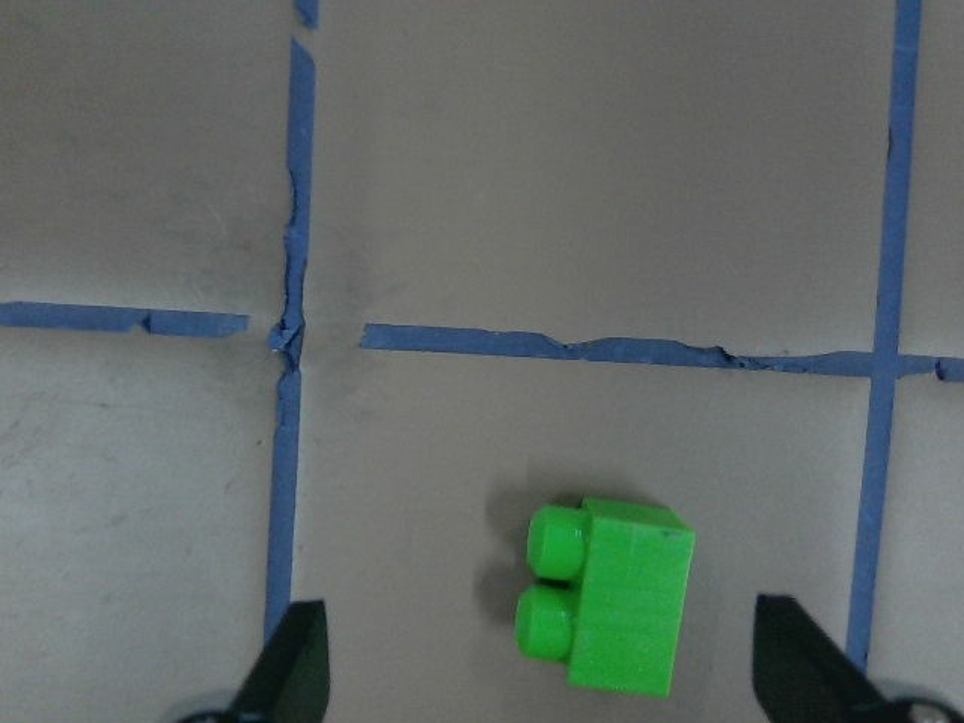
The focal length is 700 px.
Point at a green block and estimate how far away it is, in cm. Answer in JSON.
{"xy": [604, 618], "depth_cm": 25.2}
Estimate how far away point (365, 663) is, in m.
0.289
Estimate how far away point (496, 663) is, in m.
0.289
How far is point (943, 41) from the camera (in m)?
0.278
